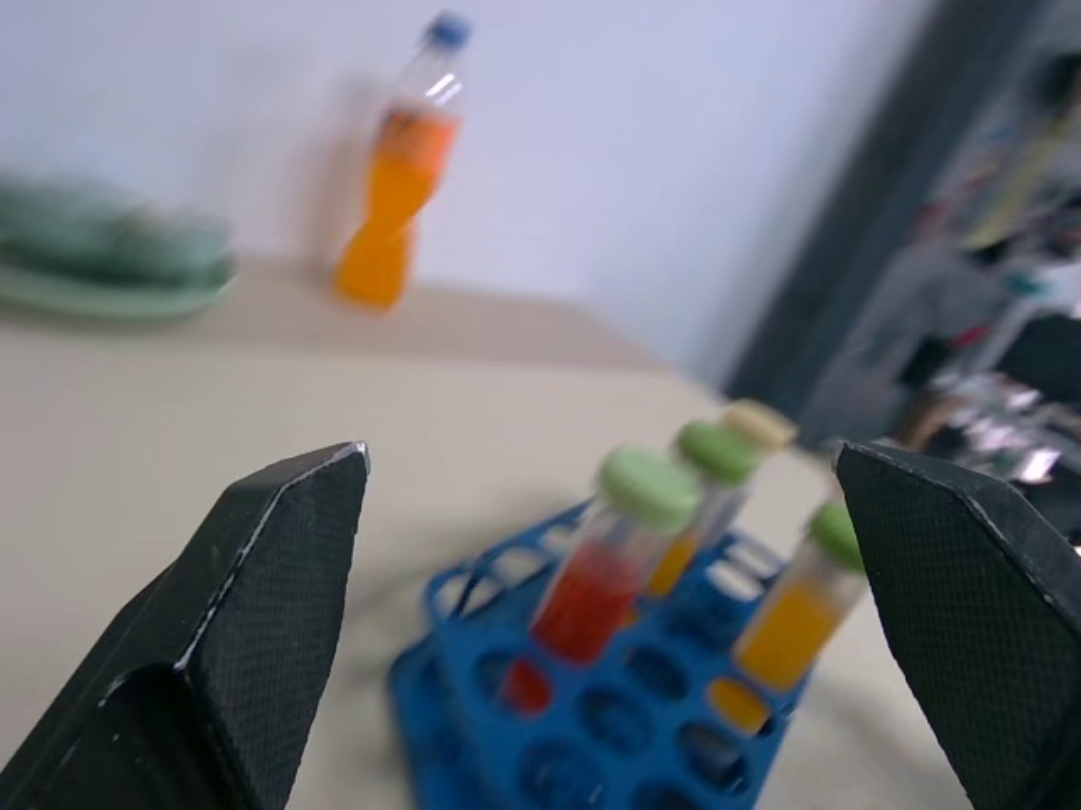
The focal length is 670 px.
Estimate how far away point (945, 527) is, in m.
0.075
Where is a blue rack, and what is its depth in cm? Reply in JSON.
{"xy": [629, 734], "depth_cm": 22.0}
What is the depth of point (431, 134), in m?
0.554
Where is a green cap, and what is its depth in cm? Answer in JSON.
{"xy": [647, 488], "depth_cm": 21.3}
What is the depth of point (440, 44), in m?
0.536
